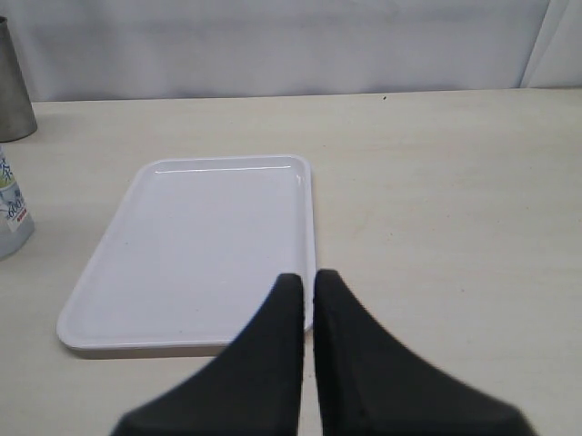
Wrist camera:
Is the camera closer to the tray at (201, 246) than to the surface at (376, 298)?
No
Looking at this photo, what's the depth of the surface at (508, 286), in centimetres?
37.2 centimetres
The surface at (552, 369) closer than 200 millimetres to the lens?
No
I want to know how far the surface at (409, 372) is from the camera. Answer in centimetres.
6.8 centimetres
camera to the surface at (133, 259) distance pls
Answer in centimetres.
41.0 centimetres
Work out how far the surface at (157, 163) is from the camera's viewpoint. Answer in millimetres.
540 millimetres
